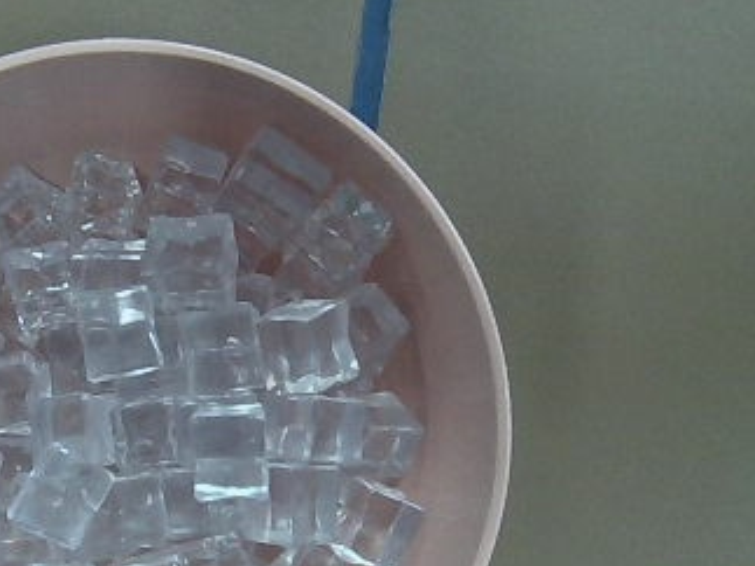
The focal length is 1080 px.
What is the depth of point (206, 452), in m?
0.313
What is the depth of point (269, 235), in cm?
31.9
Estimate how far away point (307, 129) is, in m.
0.292
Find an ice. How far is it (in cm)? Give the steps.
Location: (305, 335)
Edges: (299, 303), (315, 390)
Size in pixels = √((315 - 299)² + (390 - 303)²) = 88 px
Physical size ≈ 2.6 cm
Depth = focal length × physical size / size in pixels = 1080 × 2.6 / 88 = 31.9 cm
